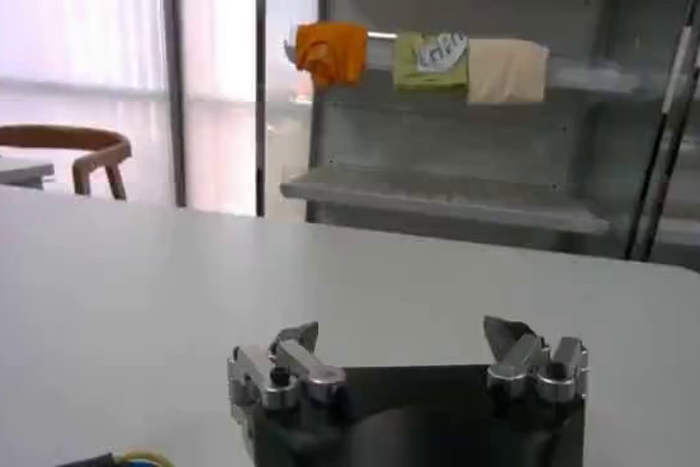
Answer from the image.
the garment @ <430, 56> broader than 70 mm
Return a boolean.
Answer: True
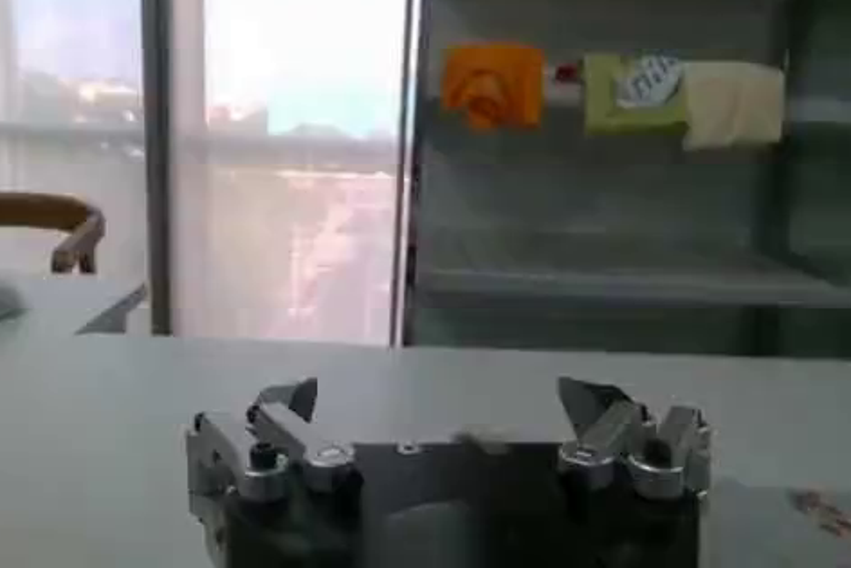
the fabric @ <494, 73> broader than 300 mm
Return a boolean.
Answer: False
